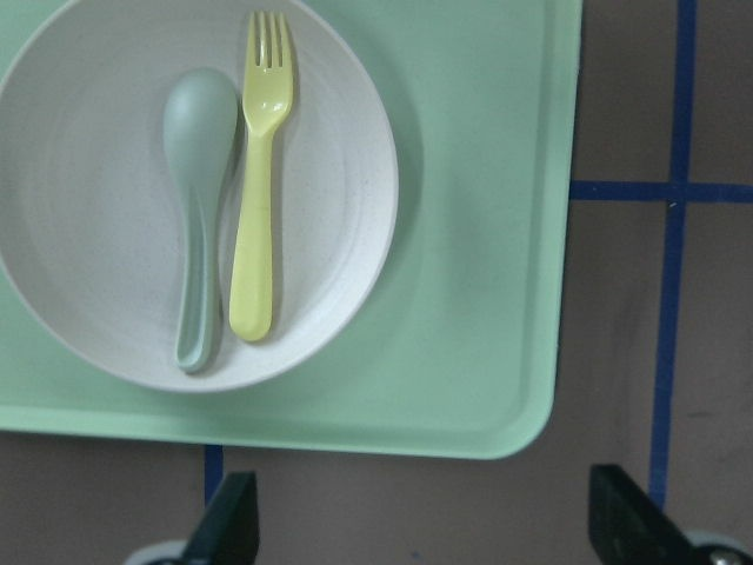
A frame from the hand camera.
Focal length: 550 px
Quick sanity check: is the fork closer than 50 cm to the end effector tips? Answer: Yes
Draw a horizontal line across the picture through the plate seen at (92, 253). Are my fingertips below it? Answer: Yes
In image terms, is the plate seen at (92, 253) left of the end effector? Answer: Yes
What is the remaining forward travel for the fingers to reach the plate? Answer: 13 cm
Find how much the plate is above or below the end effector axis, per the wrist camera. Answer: 6 cm up
